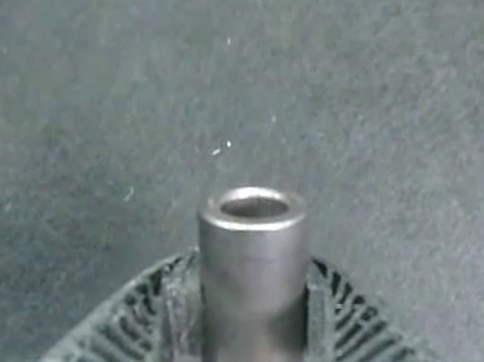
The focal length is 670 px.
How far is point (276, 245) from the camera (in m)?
0.11
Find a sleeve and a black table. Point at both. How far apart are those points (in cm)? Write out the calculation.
Sleeve: pixel (251, 294), depth ≈ 11.5 cm
Black table: pixel (471, 36), depth ≈ 18.5 cm
Gap across the image ≈ 8.1 cm
Depth gap = 18.5 - 11.5 = 7.0 cm
Distance = sqrt(gap across the image^2 + depth gap^2) = sqrt(8.1^2 + 7.0^2) = 10.7 cm
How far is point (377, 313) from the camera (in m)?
0.11
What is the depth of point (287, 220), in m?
0.11
